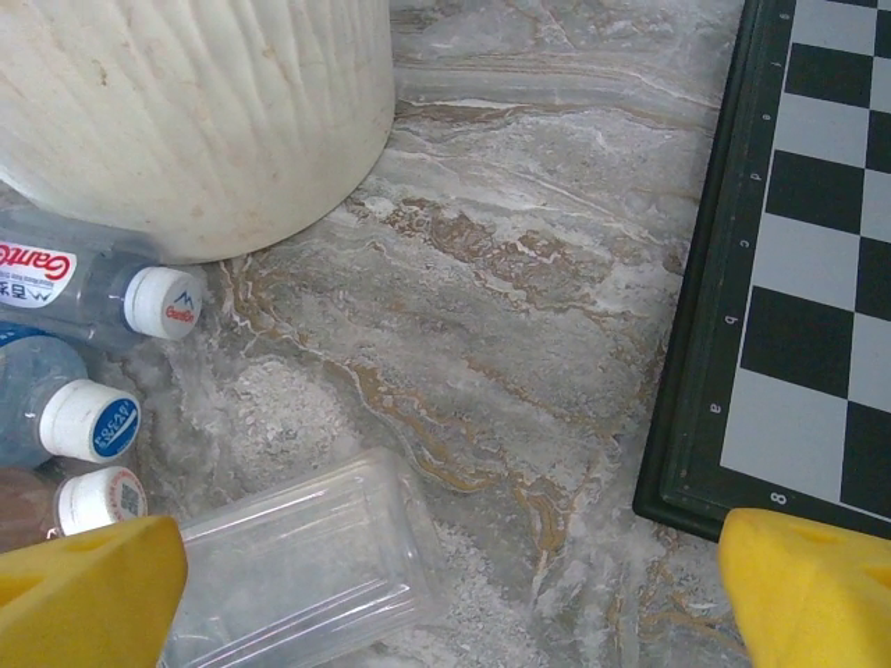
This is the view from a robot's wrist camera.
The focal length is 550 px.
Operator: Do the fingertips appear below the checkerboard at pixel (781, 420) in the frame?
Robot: yes
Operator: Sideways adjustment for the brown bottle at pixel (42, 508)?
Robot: left: 5.9 inches
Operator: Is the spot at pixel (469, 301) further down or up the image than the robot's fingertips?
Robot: up
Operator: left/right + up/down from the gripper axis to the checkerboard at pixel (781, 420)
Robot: right: 4.9 inches, down: 1.7 inches
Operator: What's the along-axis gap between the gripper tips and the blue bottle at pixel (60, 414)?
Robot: 4.1 inches
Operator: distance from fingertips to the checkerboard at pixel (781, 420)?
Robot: 6.4 inches
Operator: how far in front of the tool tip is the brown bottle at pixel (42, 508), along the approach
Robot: 3.3 inches
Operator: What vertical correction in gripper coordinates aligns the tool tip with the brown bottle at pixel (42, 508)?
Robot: down: 2.8 inches
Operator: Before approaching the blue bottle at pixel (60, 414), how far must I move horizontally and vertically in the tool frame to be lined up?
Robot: left: 5.9 inches, down: 1.7 inches
